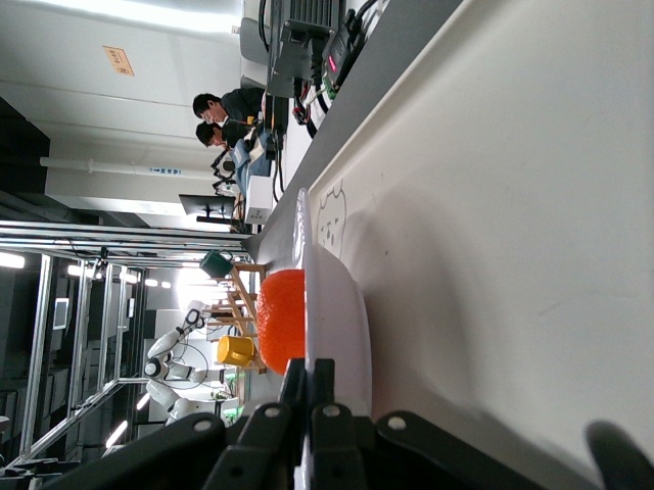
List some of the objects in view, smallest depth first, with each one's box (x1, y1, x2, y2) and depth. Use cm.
- orange fruit: [256, 270, 305, 376], 22.3 cm
- black power adapter: [324, 9, 366, 91], 34.5 cm
- yellow bucket: [218, 336, 255, 366], 92.4 cm
- white box: [244, 176, 273, 225], 110.7 cm

